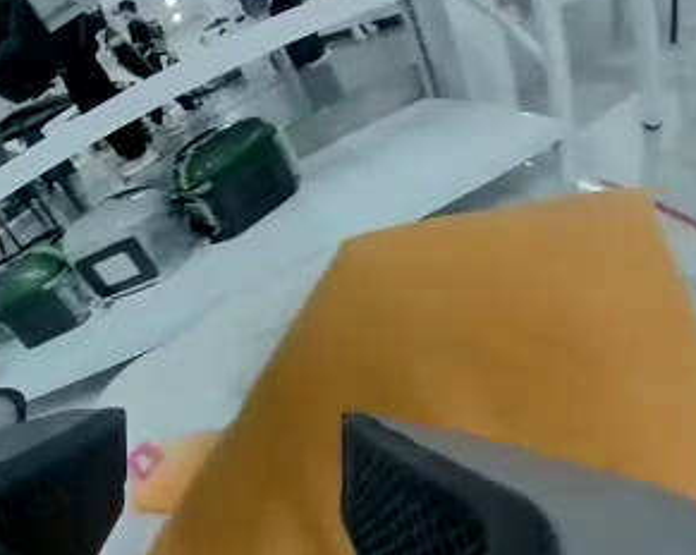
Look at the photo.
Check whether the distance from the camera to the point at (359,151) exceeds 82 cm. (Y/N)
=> Y
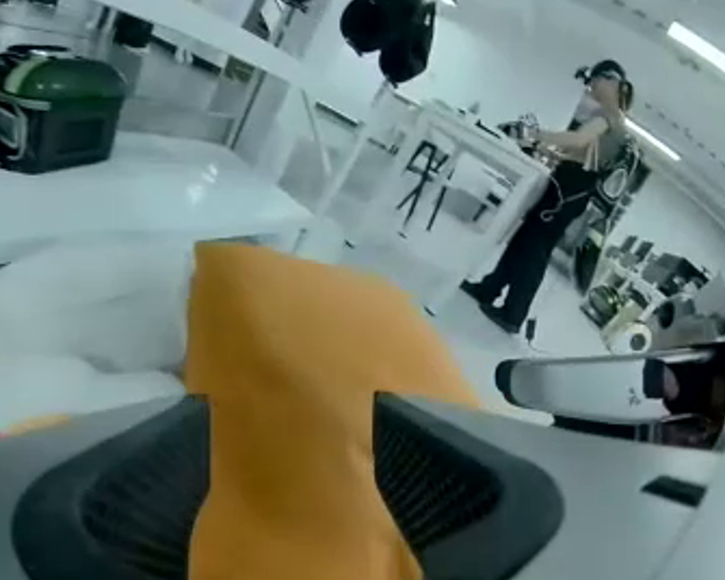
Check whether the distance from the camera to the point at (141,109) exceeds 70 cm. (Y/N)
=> Y
